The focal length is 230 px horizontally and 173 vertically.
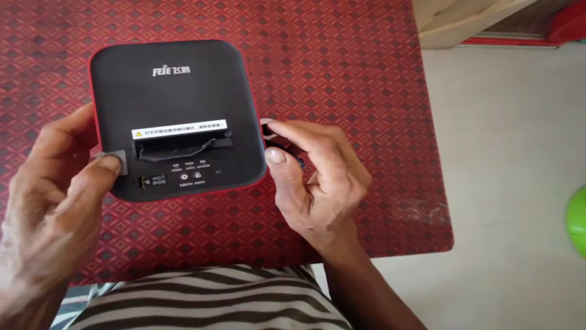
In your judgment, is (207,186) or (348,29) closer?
(207,186)

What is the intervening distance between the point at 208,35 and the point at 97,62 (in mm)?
170

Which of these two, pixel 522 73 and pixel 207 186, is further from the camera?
pixel 522 73

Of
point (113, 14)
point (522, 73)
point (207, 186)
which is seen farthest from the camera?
point (522, 73)

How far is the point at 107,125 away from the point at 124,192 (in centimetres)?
6.5

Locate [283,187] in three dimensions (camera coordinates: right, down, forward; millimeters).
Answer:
(-8, 21, 186)

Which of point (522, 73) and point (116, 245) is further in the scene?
point (522, 73)

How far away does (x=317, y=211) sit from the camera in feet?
0.662

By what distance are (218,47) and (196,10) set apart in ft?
0.536

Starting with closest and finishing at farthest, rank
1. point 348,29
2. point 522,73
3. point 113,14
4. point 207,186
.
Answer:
1. point 207,186
2. point 113,14
3. point 348,29
4. point 522,73

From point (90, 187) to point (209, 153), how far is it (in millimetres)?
84

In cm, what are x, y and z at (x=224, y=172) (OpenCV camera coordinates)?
(-5.2, 0.8, 17.6)

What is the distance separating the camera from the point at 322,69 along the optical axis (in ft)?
1.022

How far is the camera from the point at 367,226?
0.359 metres

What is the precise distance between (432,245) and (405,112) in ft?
0.754

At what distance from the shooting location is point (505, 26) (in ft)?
5.027

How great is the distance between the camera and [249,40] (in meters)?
0.265

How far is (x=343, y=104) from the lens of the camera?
0.329m

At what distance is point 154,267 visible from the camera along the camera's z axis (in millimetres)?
256

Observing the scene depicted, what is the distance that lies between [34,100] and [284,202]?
11.63 inches

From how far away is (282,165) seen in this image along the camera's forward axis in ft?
0.578

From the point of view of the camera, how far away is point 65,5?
169 mm

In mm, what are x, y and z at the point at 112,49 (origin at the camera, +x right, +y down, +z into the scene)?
(-130, -111, 128)
